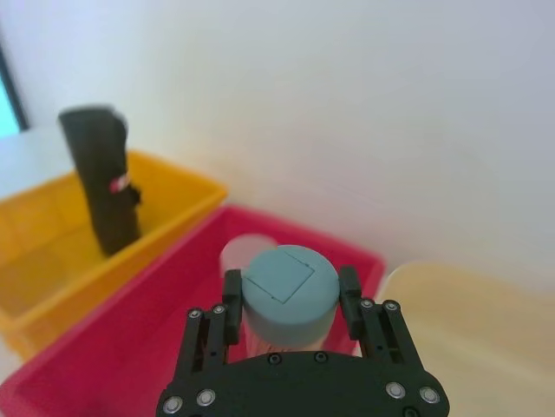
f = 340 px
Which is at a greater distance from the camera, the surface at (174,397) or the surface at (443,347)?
the surface at (443,347)
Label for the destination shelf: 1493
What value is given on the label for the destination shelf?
The value given for the destination shelf is 1493.
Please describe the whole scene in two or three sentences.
A black gripper at the bottom of the view grasps an object with a round, pale blue top. Behind it are a yellow bin containing a dark, upright object, a pinkish-red bin, and a cream-coloured container on the right. A plain, pale wall fills the background.
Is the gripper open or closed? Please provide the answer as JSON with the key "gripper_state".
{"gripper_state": "closed"}
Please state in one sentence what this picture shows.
The picture shows a black gripper holding an object with a round, pale blue top in front of several coloured plastic bins.
